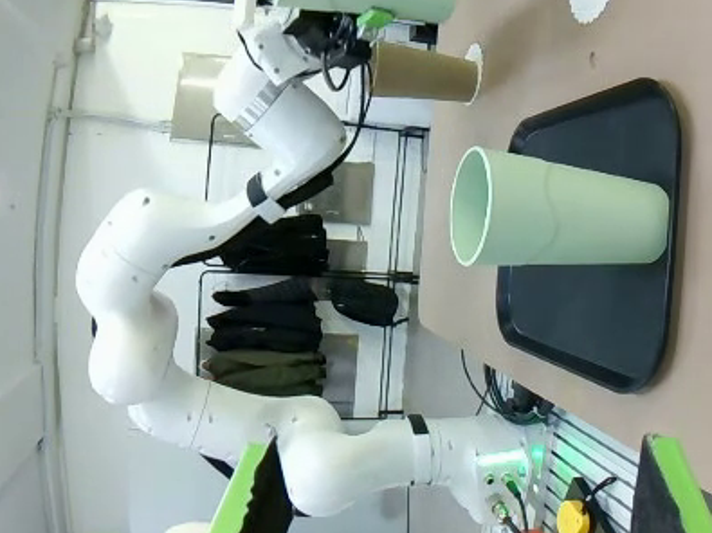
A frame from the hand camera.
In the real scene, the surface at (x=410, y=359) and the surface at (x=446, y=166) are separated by 344 cm, point to point.
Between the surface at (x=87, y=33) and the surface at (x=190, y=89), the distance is 85 cm.
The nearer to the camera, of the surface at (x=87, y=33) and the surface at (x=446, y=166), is the surface at (x=446, y=166).
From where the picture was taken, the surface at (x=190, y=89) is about 415 cm away.
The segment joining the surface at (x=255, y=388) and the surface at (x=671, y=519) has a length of 401 cm.
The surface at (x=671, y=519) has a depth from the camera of 10 cm.
